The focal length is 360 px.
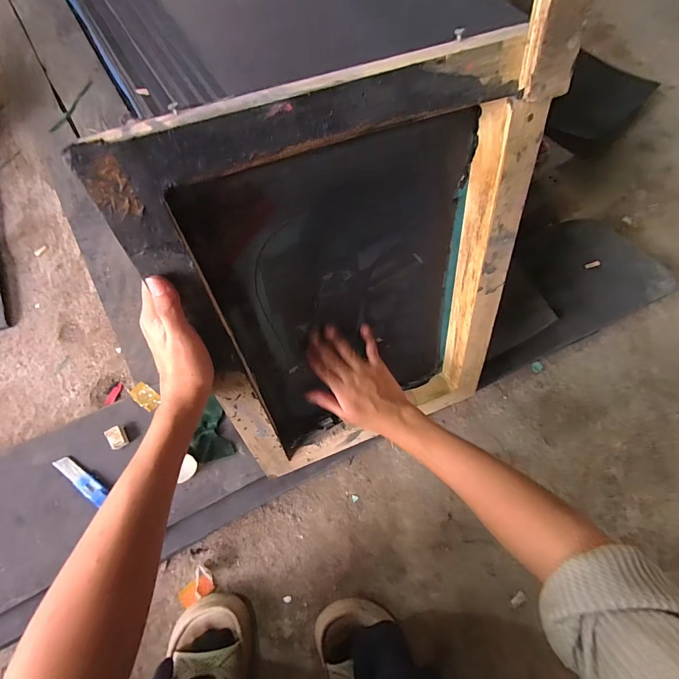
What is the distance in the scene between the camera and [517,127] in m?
0.274

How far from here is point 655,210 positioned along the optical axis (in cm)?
79.9

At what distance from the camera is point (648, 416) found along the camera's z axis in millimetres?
626

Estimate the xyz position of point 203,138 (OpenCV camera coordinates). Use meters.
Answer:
(-0.079, -0.116, 0.199)

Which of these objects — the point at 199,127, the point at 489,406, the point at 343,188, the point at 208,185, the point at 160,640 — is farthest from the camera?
the point at 489,406

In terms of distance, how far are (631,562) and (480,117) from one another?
1.125 ft

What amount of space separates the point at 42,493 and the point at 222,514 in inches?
9.55

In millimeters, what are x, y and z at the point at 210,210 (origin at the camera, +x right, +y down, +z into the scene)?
(-98, -96, 259)

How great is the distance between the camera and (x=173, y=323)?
246 millimetres

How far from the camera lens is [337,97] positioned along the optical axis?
215 mm

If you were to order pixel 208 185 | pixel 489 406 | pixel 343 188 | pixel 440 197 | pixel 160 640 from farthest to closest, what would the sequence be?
pixel 489 406, pixel 160 640, pixel 440 197, pixel 343 188, pixel 208 185

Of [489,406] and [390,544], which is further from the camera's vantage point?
[489,406]

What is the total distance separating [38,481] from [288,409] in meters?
0.360

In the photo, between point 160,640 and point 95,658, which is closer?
point 95,658

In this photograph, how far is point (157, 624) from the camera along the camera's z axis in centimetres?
47.2

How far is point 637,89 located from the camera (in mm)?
840

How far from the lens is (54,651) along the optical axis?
0.188m

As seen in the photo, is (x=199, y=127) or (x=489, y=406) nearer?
(x=199, y=127)

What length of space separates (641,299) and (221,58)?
0.739 metres

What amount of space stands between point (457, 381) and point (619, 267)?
1.332 feet

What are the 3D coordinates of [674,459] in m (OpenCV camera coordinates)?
(0.522, 0.187, 0.592)

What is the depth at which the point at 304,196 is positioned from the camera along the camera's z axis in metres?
0.281

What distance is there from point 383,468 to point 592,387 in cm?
38.4
